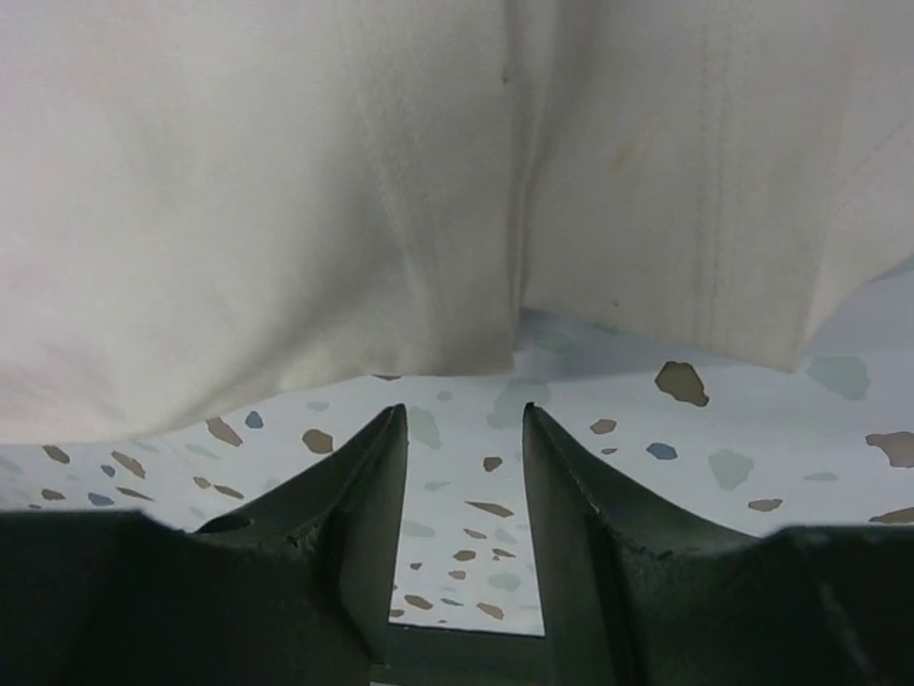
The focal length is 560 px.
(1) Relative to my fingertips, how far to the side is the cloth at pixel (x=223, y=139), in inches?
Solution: left: 1.9
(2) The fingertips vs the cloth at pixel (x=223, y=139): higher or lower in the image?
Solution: lower
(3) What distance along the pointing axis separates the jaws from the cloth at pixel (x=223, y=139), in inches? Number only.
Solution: 1.0
